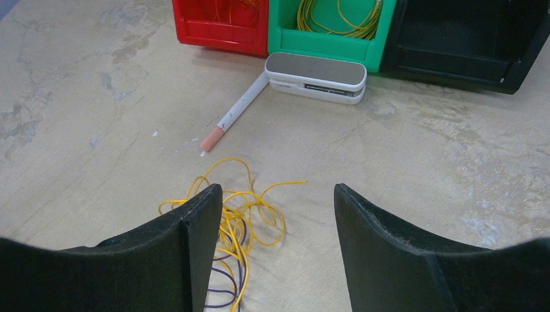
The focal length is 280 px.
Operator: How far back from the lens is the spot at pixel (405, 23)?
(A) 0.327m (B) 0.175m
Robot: A
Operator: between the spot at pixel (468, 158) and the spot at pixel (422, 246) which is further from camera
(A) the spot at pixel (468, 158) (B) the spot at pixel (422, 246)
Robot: A
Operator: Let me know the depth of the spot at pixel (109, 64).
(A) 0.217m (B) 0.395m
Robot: B
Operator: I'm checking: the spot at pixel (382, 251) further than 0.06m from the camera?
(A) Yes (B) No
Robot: A
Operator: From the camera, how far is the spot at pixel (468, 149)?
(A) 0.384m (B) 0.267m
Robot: B
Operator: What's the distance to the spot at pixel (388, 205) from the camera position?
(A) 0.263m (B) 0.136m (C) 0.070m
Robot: A
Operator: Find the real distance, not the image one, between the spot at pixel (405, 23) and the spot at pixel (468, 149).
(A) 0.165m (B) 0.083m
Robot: A
